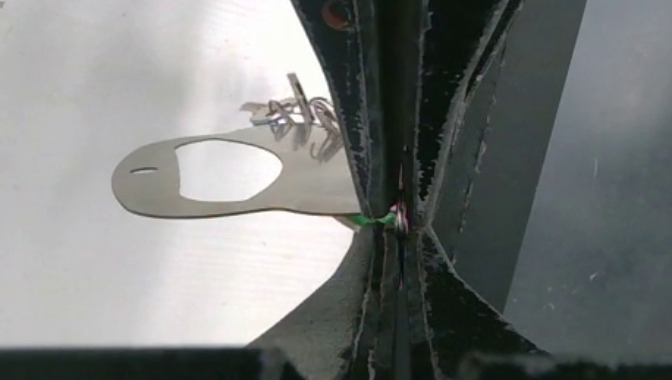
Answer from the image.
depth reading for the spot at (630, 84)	53 cm
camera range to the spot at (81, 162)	38 cm
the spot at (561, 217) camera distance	53 cm
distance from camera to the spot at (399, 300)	10 cm
